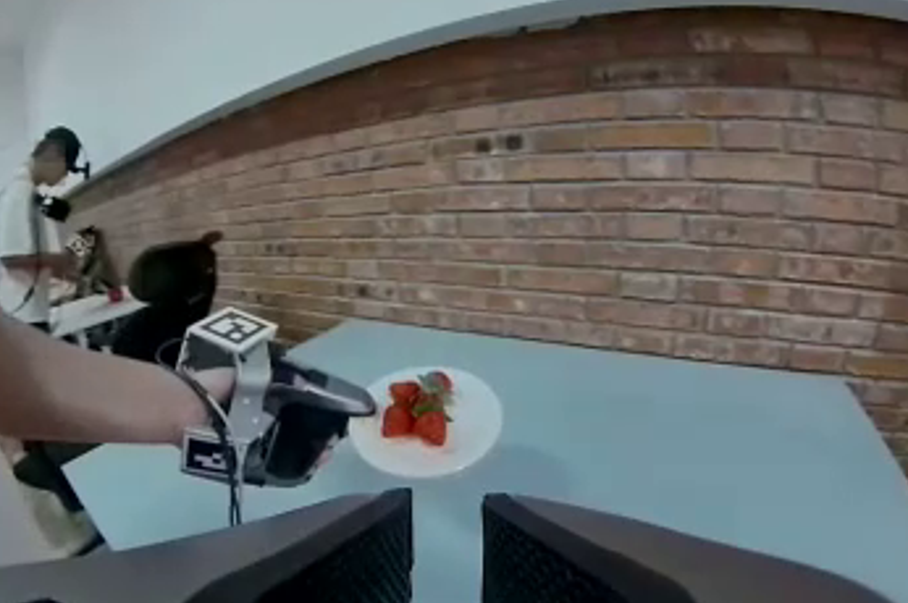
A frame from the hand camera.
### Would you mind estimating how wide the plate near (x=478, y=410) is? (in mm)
~153 mm

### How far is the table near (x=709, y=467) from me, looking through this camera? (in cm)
~45.3 cm

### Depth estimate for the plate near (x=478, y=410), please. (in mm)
~405 mm

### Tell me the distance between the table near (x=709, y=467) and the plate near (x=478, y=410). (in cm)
~33.8 cm

